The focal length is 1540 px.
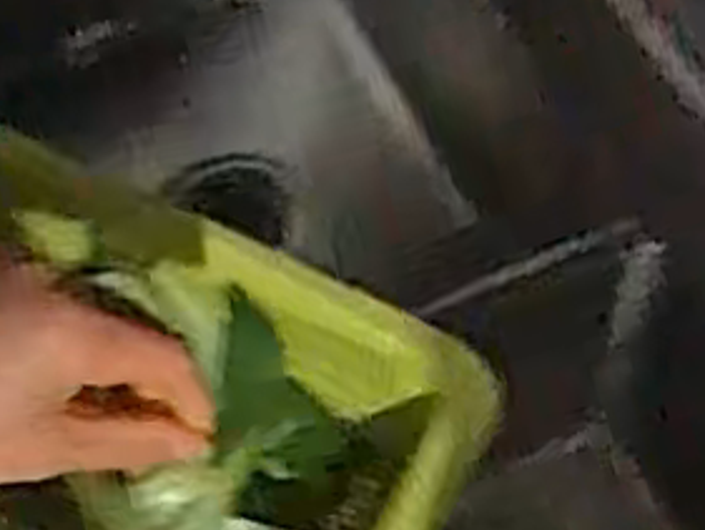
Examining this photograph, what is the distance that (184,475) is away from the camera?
0.651 metres

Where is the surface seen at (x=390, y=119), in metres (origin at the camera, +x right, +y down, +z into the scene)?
(0.032, -0.125, 1.330)

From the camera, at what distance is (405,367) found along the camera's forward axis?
0.677m

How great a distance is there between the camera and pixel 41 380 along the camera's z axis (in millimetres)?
478

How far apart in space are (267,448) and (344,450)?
3.6cm

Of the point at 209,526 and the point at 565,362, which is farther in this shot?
the point at 565,362

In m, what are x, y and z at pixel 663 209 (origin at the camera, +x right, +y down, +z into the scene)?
(0.175, -0.031, 0.874)

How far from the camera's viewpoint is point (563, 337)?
0.878 meters

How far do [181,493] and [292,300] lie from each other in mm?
100

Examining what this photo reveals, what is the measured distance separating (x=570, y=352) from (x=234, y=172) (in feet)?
0.958

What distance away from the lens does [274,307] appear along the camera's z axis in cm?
68.4

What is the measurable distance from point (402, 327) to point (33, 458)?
8.92 inches

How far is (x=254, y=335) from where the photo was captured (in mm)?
693

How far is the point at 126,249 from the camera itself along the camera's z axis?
2.323 ft

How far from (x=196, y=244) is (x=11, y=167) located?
0.108 meters

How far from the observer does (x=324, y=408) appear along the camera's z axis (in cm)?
69.1

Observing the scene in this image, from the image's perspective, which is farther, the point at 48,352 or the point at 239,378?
the point at 239,378

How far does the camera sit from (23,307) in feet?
1.537

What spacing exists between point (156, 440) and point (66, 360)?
0.166ft

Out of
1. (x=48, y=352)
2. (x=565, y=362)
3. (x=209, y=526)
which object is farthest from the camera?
(x=565, y=362)

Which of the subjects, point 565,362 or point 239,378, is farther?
point 565,362

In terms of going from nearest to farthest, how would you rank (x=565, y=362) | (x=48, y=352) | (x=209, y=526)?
1. (x=48, y=352)
2. (x=209, y=526)
3. (x=565, y=362)

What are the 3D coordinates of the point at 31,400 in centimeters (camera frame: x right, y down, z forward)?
(-10.2, 4.3, 48.1)
